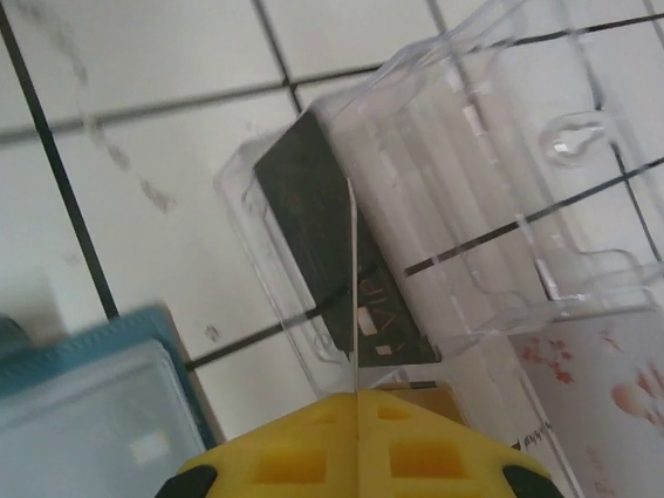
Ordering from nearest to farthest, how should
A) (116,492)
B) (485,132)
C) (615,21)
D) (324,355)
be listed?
(116,492) < (324,355) < (485,132) < (615,21)

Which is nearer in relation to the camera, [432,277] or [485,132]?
[432,277]

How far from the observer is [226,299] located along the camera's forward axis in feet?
0.60

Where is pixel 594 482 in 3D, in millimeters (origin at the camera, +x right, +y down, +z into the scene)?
(98, 87, 168)

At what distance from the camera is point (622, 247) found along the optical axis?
0.27 m

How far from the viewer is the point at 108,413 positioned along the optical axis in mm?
153

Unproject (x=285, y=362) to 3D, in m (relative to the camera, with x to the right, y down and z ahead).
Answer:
(-0.019, 0.046, 0.188)

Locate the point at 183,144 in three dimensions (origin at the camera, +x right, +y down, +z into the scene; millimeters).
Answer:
(-60, -42, 189)

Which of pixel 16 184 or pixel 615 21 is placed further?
pixel 615 21

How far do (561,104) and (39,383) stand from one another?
0.974 ft

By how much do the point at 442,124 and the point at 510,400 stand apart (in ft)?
0.47

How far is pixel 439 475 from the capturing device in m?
0.07

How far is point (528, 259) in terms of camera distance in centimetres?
24.5

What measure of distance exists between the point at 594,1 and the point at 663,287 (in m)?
0.20

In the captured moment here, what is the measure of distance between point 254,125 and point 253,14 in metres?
0.05

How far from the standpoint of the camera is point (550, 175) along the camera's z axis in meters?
0.26

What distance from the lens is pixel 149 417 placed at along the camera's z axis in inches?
6.17

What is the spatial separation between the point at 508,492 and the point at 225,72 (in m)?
0.19

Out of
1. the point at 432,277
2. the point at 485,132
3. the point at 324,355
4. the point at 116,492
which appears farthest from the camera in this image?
the point at 485,132

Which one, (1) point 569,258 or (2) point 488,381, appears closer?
(2) point 488,381

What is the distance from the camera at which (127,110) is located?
18.3 centimetres

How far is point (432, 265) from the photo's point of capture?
0.726ft

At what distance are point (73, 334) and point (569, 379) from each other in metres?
0.17
